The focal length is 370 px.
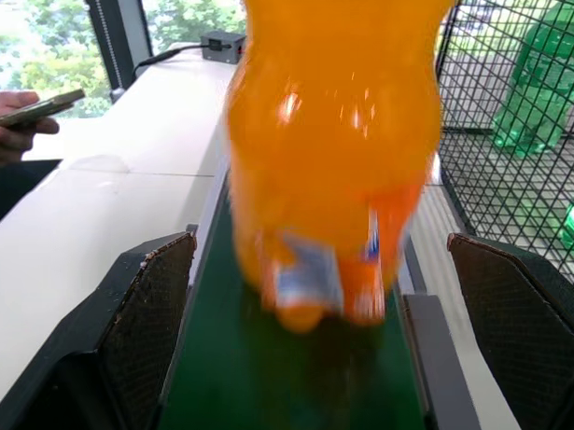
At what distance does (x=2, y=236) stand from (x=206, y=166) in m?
0.172

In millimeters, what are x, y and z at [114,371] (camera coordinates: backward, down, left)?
(-59, 25, 28)

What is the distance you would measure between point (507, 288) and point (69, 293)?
249mm

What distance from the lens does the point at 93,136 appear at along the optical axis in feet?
1.343

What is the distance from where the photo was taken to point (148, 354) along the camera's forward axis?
0.070 meters

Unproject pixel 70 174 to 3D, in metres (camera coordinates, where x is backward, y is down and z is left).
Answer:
(-0.350, -0.039, 0.207)

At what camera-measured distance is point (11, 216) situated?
298 millimetres

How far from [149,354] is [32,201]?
31.6 centimetres

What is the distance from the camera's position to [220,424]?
106 millimetres

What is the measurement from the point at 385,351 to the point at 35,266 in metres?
0.246

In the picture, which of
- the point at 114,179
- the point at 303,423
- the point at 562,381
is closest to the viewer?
the point at 562,381

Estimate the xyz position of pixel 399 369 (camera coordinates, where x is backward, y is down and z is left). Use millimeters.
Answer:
(-121, 52, -38)

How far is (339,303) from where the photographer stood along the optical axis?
127mm

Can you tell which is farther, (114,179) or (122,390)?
(114,179)

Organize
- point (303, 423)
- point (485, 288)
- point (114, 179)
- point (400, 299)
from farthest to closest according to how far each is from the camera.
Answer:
point (114, 179) > point (400, 299) > point (303, 423) > point (485, 288)

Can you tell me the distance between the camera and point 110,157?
0.372 metres

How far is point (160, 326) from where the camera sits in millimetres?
76

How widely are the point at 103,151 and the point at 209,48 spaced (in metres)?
0.287

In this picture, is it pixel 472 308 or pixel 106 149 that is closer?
pixel 472 308

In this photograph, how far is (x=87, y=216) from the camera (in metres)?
0.298

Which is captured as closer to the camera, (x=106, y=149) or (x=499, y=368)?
(x=499, y=368)

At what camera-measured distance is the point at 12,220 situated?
29.3 cm
